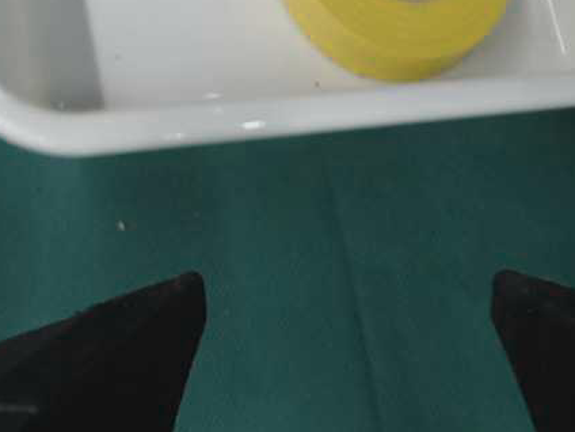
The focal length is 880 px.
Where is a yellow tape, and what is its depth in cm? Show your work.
Location: (384, 36)
Edge pixels: (286, 4), (506, 4)
Size in the image = 506 − 286 = 220 px
Real size ≈ 7.1 cm
Distance = focal length × real size ÷ size in the image = 880 × 7.1 ÷ 220 = 28.4 cm
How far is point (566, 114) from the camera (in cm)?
30.8
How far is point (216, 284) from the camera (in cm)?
26.0
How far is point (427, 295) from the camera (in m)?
0.277
